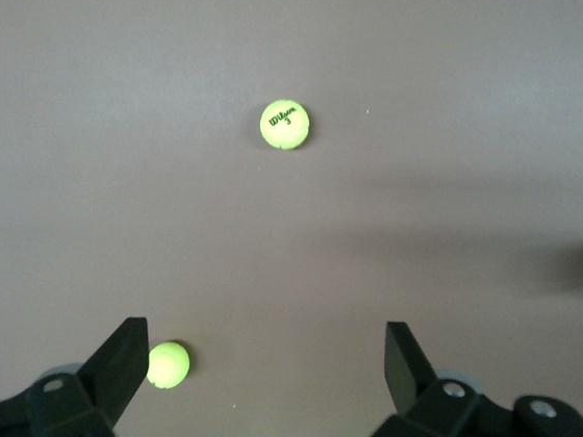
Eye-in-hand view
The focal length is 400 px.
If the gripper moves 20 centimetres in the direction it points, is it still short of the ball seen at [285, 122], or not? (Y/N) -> Y
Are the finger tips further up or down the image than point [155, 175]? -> down
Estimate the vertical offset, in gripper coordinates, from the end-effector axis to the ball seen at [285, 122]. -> 12.2 centimetres up
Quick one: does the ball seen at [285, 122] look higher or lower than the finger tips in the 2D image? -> higher
